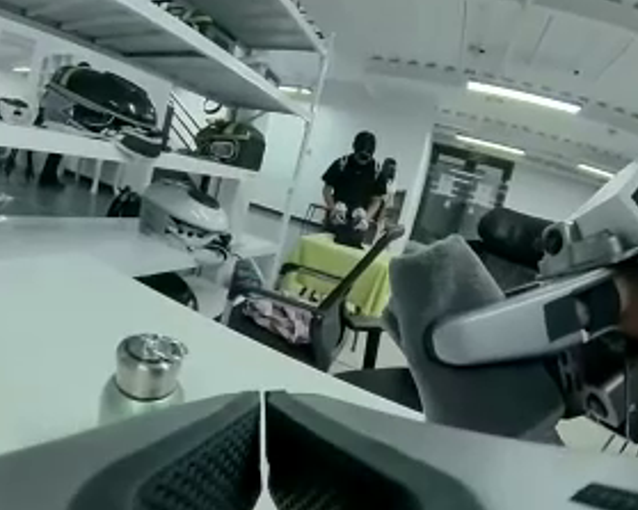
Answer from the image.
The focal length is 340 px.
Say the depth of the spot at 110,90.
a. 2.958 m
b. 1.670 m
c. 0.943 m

c. 0.943 m

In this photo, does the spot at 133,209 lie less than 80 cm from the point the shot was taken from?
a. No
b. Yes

a. No

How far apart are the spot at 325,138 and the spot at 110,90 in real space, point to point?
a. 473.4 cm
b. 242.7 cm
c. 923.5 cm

a. 473.4 cm

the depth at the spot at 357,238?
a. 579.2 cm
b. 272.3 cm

b. 272.3 cm

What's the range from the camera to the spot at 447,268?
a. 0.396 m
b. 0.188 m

b. 0.188 m

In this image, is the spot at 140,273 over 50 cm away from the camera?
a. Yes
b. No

a. Yes

